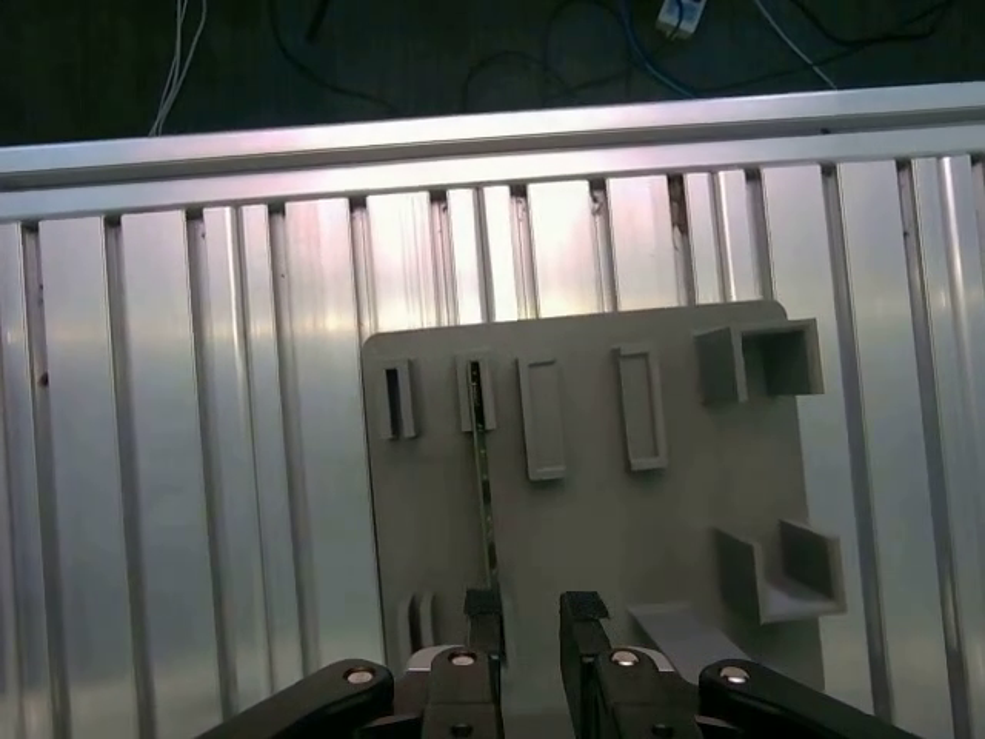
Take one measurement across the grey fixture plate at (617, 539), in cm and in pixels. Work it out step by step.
Actual size ~ 20.7 cm
Edges: (375, 531), (803, 495)
Size in pixels = sqrt((803 - 375)**2 + (531 - 495)**2) = 430 px
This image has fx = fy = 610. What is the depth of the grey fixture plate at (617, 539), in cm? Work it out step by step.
Distance = focal length * actual size / size in pixels = 610 * 20.7 / 430 = 29.4 cm
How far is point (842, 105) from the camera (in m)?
0.307
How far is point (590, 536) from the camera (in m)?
0.289
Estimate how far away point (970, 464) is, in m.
0.304
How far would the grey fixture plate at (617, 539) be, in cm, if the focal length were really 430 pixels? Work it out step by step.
Distance = focal length * actual size / size in pixels = 430 * 20.7 / 430 = 20.7 cm
